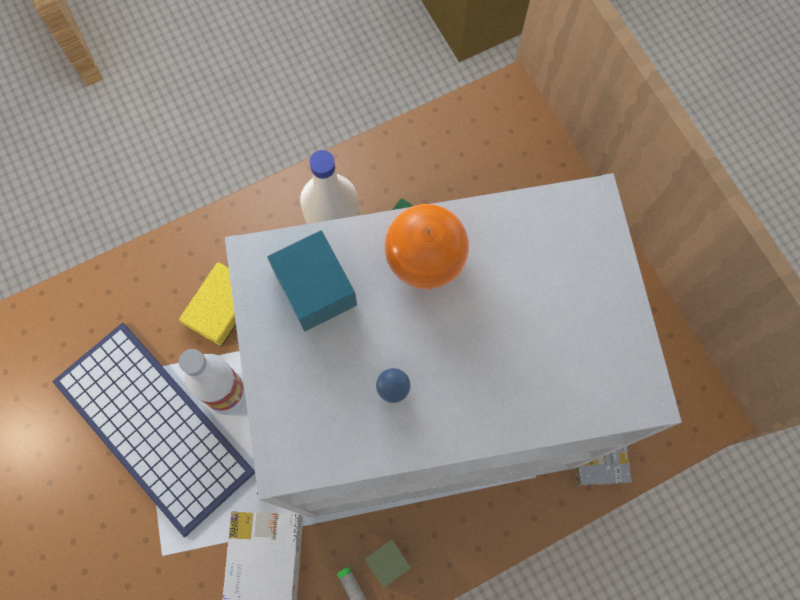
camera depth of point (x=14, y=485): 119 centimetres
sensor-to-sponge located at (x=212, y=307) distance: 123 centimetres
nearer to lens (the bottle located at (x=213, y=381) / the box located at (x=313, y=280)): the box
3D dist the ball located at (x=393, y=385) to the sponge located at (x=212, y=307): 57 centimetres
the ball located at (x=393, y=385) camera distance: 73 centimetres
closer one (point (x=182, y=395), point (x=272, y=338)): point (x=272, y=338)
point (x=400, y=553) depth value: 113 centimetres
